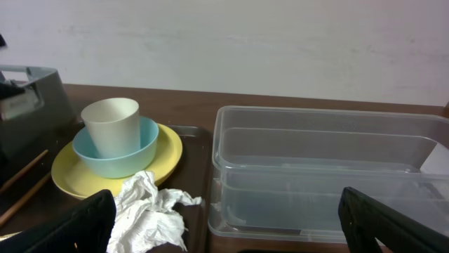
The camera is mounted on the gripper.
<question>how far is the hand from the bowl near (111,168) at the finger tips
Report lengths in centimetres.</question>
<answer>Distance from the claw tips to the bowl is estimated at 25.2 cm.</answer>
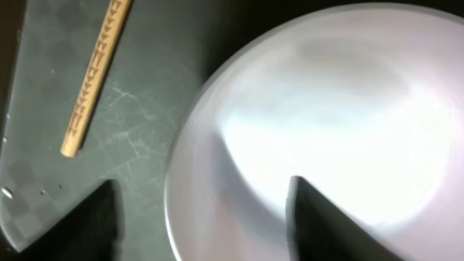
<question>how far is the hand from the plate near (379,99) at the finger tips
Report lengths in centimetres.</question>
<answer>Distance from the claw tips to the plate near (379,99) is estimated at 8.5 cm.</answer>
